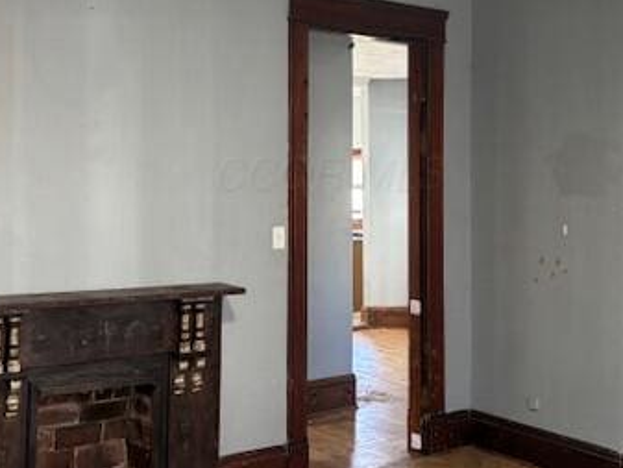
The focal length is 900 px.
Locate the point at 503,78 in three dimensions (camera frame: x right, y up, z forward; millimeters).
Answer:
(1024, 826, 4746)

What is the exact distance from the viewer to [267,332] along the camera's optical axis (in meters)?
4.21

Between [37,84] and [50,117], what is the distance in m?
0.14

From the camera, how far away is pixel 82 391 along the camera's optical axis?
3.62 m

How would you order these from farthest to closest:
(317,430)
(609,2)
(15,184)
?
(317,430)
(609,2)
(15,184)

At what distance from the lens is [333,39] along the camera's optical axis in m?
5.55

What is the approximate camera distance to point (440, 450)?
485 cm

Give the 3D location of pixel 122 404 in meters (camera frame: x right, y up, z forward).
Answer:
(-0.78, -0.70, 3.85)

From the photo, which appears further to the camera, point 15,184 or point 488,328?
point 488,328

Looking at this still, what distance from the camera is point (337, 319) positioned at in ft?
18.9

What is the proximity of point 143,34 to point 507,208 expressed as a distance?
2115mm

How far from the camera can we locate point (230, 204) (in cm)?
408

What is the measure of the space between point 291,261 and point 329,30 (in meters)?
1.14

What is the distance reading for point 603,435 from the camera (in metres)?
4.30

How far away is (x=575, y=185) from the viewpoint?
4389mm

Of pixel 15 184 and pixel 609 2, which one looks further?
pixel 609 2

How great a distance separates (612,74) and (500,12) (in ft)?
2.73

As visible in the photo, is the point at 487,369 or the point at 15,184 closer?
the point at 15,184

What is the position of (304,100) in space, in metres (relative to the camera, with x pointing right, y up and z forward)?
(-0.03, 0.63, 4.27)

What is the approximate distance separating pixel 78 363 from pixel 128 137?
0.94 metres

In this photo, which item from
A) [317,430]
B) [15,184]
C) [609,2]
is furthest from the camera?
[317,430]

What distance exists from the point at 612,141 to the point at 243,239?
1.78 meters

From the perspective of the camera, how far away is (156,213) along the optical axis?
3.87 metres
